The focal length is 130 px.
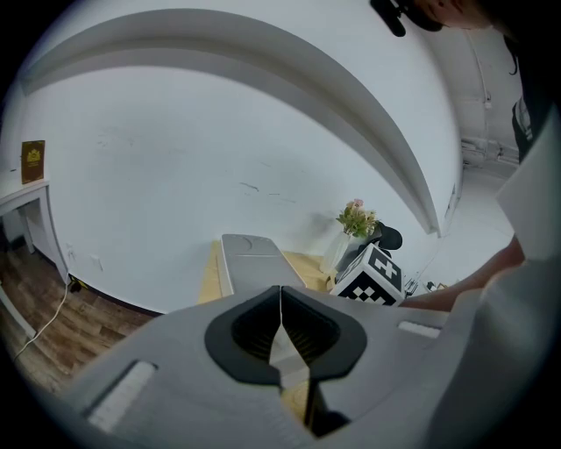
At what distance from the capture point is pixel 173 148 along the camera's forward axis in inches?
13.69

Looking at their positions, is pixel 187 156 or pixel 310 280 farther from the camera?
pixel 310 280

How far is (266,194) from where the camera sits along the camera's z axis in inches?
20.46

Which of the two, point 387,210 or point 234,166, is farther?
point 387,210

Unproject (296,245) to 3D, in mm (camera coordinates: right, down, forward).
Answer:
(79, 112, 666)

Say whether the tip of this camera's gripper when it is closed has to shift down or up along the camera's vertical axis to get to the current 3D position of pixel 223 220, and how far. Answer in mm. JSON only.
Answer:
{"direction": "up", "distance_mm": 64}

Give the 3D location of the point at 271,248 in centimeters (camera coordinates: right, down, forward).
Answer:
(-3.5, 9.0, 45.7)

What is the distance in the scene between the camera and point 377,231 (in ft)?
2.620

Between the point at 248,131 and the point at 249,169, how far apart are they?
138 millimetres

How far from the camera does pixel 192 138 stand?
0.357 metres

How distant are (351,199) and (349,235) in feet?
0.821

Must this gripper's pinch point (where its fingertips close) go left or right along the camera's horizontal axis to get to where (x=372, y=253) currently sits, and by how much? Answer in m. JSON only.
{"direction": "right", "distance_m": 0.108}

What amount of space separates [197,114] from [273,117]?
0.269 meters

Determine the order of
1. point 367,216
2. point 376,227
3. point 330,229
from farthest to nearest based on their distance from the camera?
point 376,227 → point 330,229 → point 367,216

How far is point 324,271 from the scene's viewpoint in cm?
60.0

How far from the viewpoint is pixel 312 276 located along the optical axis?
547 mm

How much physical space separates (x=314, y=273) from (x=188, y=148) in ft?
2.327

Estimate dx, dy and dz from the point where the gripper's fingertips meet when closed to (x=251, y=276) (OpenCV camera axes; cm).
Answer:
(-8.1, 7.6, 19.3)

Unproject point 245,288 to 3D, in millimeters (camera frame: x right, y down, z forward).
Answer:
(-76, 142, 262)

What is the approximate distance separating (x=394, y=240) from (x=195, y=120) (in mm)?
1307

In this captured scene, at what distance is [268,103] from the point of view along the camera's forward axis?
387 millimetres

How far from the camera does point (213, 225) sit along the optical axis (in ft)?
1.630

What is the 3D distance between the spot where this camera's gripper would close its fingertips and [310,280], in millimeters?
465

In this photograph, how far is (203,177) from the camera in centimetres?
42.1

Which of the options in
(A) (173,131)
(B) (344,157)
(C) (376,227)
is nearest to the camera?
(A) (173,131)

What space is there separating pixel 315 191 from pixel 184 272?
0.721m

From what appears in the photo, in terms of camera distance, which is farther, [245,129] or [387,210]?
[387,210]
